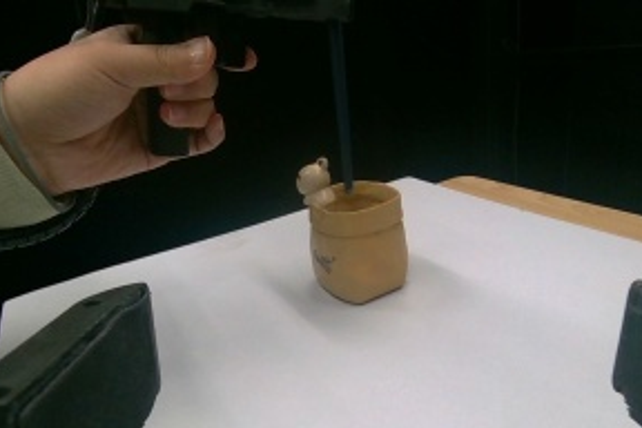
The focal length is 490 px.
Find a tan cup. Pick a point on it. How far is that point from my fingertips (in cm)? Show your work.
Where the fingertips would meet: at (378, 295), depth ≈ 11.2 cm
Tan cup: at (360, 237), depth ≈ 35.5 cm
Ahead = object depth − fingertip depth = 35.5 − 11.2 = 24.3 cm
Right of the fingertips ≈ 0.6 cm
Down from the fingertips ≈ -2.8 cm
Total distance = √(ahead² + right² + down²) = √(24.3² + 0.6² + (-2.8)²) = 24.5 cm
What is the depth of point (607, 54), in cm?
123.5
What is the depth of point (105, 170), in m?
0.291
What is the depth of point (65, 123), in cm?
25.6
